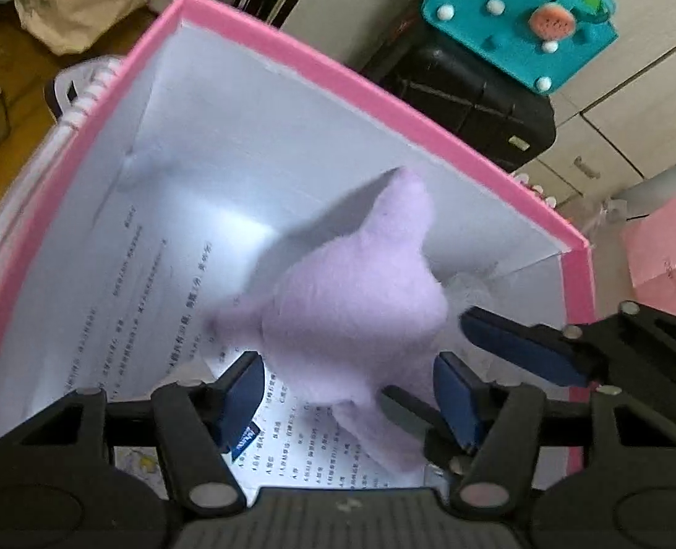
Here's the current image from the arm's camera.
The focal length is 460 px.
Where in the image do you see a purple plush toy, and how far from the camera (in cm)? (Use 'N/A' if it's out of view.)
=> (359,318), 15 centimetres
Identify the one closer to the camera: pixel (45,223) or pixel (184,241). Tell me briefly.
=> Pixel (45,223), I think.
Estimate how far from the lens pixel (325,268) is. [cm] Tell me briefly.
=> About 16 centimetres.
Find the pink box. Give the pixel, then the depth in cm. (Use 'N/A' if it's out of view.)
=> (278,39), 14 centimetres
